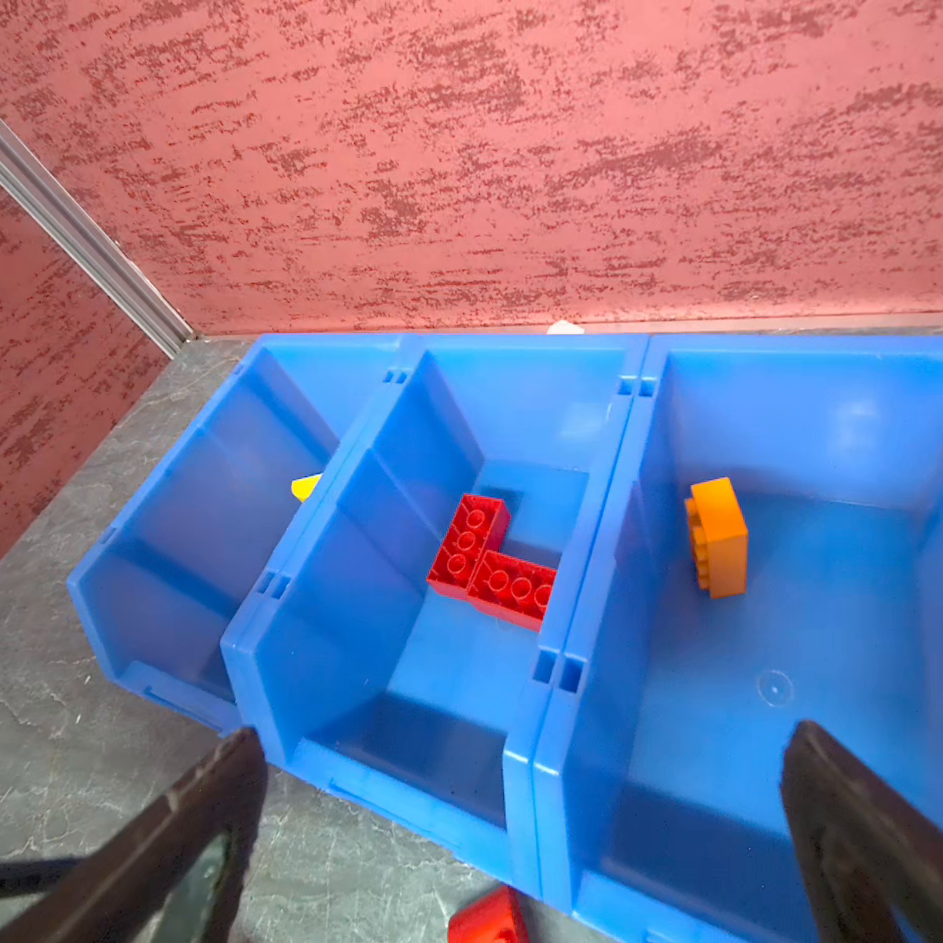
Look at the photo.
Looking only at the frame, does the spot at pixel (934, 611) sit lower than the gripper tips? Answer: no
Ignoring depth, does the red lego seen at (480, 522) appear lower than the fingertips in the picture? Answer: no
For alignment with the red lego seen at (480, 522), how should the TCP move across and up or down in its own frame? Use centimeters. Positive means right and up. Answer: [-2.0, -10.8]
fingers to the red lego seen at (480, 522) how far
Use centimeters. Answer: 26.2
